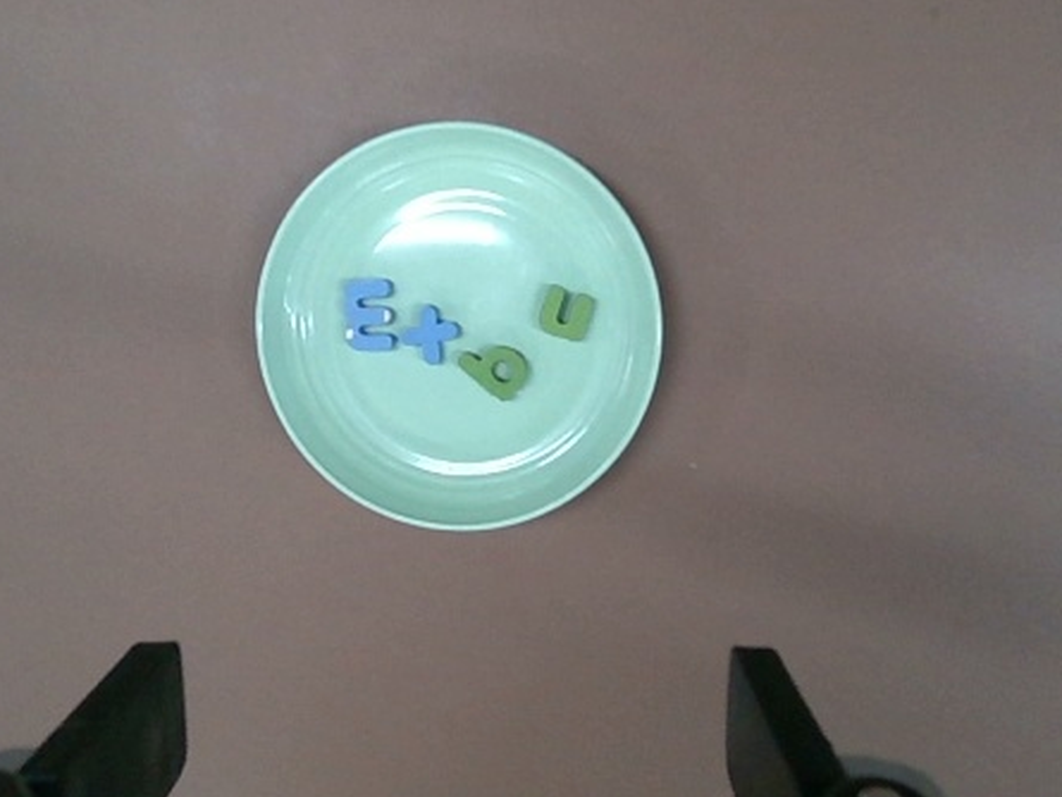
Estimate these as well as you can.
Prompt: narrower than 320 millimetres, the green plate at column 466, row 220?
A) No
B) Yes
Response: B

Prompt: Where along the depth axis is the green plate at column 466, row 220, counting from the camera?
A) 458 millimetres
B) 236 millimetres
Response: A

